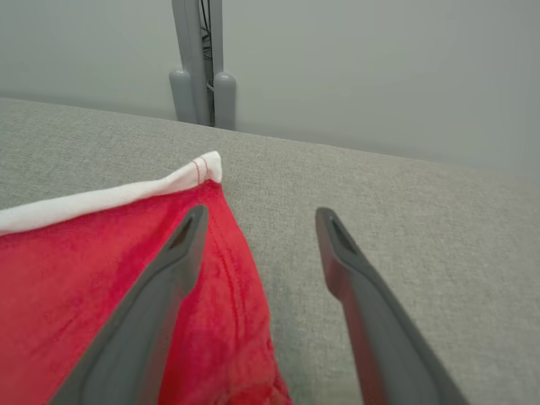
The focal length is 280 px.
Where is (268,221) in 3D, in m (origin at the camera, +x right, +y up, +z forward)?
(-0.001, -0.012, 0.176)

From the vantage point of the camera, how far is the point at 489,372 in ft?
0.455

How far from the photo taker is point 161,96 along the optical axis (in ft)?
1.639

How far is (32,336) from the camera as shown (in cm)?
11.3

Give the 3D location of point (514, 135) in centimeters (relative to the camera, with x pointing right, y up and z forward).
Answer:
(44.6, 12.3, 49.3)

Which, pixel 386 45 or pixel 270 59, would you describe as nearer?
pixel 386 45

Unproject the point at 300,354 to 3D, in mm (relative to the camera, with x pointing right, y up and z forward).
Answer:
(15, -74, 133)

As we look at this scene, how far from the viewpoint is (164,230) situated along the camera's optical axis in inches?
5.93

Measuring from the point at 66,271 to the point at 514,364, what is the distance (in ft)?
0.778

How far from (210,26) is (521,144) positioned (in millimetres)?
591

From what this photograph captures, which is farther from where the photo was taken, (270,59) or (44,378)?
(270,59)

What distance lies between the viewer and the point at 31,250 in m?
0.136

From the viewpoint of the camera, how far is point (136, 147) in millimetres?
205

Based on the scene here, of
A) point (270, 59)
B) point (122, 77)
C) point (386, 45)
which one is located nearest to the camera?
point (386, 45)

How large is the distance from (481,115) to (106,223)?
1.900 ft

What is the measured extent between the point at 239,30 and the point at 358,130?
274 mm

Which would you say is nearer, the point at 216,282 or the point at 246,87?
the point at 216,282

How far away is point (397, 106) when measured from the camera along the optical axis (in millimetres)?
476

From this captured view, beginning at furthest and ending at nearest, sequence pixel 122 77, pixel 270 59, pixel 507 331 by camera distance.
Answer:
pixel 122 77 > pixel 270 59 > pixel 507 331

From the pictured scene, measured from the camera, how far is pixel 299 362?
0.131 metres

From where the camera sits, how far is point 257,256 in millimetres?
160

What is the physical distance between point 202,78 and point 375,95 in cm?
29.9

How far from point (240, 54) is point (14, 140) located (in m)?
0.334
